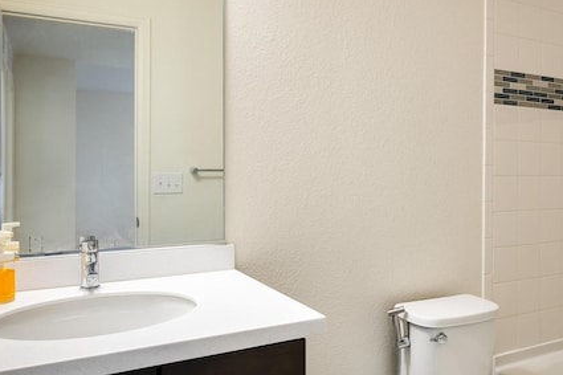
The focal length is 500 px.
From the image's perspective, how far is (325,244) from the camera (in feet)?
5.59

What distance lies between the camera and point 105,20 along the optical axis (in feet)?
4.59

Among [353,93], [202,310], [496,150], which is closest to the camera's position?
[202,310]

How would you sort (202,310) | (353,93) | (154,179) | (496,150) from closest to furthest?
(202,310) → (154,179) → (353,93) → (496,150)

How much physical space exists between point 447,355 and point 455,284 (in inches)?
15.4

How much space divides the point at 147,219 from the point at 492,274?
1416 mm

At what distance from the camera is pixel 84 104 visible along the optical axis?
54.4 inches

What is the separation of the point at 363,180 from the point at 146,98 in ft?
2.56

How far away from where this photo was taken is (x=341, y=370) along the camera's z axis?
1744 mm

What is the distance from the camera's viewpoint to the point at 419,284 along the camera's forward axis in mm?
1893

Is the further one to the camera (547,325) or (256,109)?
(547,325)

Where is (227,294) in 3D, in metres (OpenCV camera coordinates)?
(-0.13, 0.26, 1.25)

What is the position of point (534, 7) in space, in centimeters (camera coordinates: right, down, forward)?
(111, -79, 212)

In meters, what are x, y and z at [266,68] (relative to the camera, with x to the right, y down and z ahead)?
(-0.04, -0.38, 1.60)

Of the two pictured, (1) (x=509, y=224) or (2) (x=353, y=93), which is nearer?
(2) (x=353, y=93)

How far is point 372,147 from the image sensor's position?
178cm

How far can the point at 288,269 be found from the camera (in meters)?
1.65

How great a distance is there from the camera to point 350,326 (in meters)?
1.76

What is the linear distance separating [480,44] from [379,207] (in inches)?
32.4

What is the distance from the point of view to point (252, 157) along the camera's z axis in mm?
1584

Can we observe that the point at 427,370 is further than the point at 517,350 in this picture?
No

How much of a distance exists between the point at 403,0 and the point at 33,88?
4.17 ft

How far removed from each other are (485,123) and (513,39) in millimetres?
404
